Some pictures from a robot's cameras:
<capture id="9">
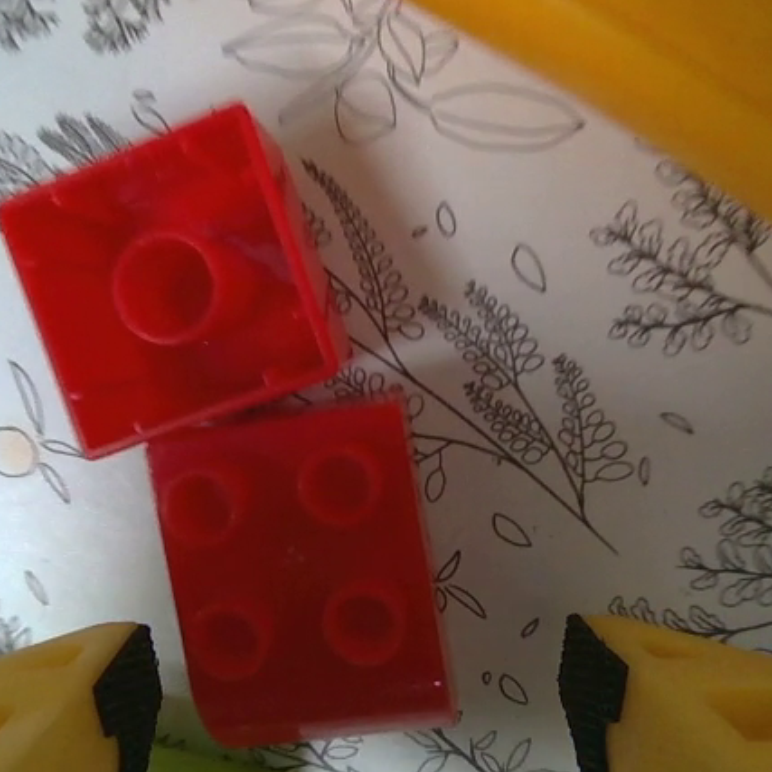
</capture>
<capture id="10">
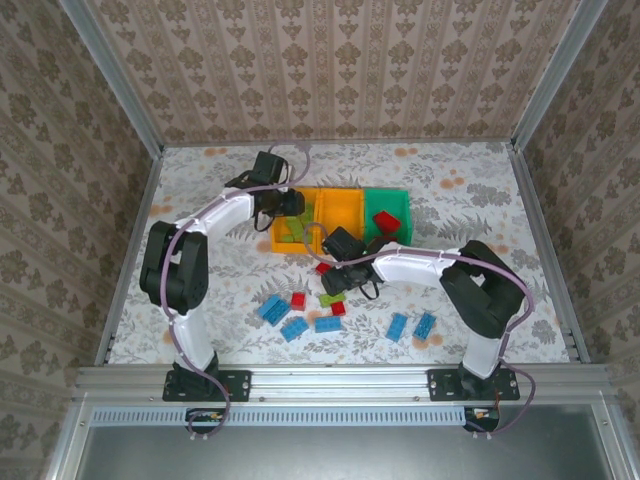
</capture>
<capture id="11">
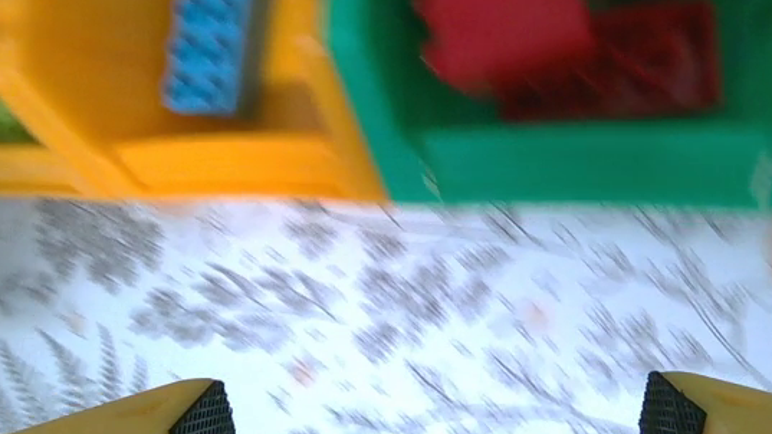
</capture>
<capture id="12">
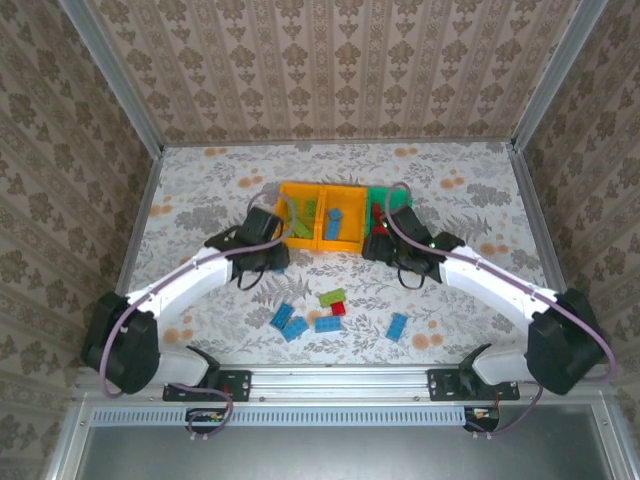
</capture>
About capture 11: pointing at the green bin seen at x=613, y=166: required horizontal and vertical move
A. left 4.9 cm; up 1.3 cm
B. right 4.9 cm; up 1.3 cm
B
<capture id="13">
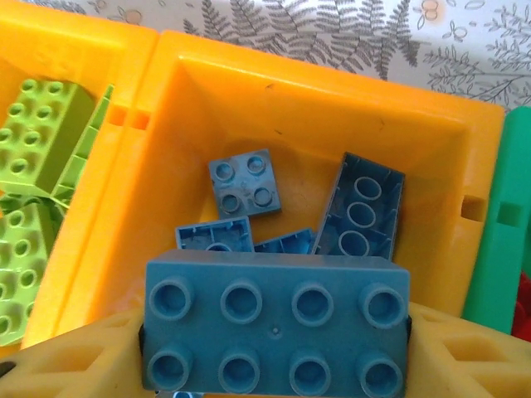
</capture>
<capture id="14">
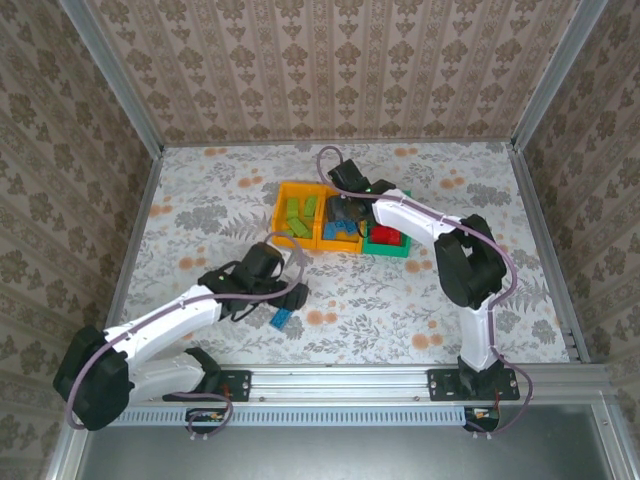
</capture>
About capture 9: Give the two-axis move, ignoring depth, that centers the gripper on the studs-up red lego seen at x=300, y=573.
Left 0.7 cm; up 1.6 cm
